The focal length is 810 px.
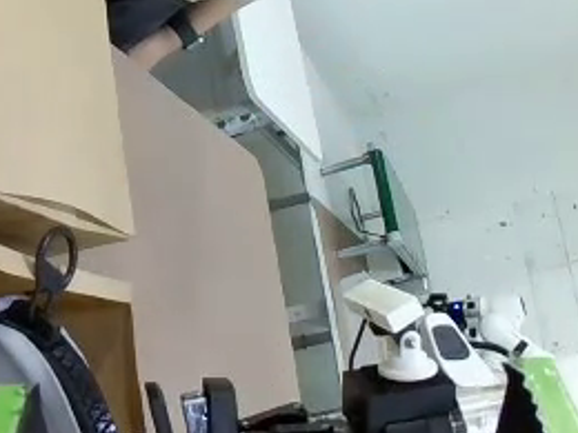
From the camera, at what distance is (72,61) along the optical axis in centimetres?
53.0

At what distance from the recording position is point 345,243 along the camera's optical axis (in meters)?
2.338

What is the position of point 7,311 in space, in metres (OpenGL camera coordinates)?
(-0.155, -0.054, -0.426)

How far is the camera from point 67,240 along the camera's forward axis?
1.535 feet

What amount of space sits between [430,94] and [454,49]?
359 mm

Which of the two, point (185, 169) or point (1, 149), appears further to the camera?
point (185, 169)

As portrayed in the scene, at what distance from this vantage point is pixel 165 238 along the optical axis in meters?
0.866

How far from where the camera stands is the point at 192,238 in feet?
3.098

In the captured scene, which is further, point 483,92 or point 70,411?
point 483,92

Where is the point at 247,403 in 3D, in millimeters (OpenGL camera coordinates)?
(-50, -234, -992)

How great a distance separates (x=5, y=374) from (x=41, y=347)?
2.5cm

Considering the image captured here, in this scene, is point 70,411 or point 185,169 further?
point 185,169

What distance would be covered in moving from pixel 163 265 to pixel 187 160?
0.192 m

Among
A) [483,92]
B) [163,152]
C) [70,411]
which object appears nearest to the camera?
[70,411]

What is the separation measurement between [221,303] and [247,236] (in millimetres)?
181

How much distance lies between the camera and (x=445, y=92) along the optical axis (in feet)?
13.259

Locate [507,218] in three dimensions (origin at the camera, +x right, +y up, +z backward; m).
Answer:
(1.051, -0.015, -3.771)

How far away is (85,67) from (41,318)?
0.199m

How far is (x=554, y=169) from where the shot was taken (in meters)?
3.765

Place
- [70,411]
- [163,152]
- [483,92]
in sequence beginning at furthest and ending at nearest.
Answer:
[483,92]
[163,152]
[70,411]

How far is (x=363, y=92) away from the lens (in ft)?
13.109

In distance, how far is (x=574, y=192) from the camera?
370.4 cm

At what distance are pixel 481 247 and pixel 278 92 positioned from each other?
2.363m
